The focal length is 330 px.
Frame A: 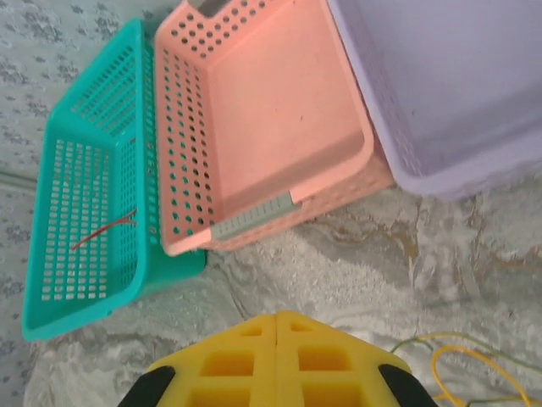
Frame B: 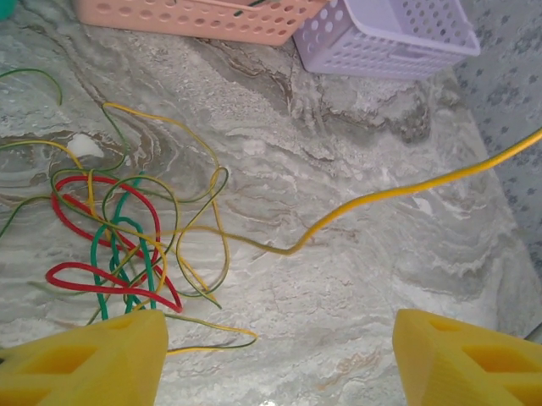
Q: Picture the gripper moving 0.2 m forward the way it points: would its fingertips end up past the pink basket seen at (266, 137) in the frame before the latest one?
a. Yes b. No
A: b
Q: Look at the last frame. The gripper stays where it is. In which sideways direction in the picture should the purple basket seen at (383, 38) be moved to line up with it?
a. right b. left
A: b
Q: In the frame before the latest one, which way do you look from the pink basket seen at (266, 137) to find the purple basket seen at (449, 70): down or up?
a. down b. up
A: b
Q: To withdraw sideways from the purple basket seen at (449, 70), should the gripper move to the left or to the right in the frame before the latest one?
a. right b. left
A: b
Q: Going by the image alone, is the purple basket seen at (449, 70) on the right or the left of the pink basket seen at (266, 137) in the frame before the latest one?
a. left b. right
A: b
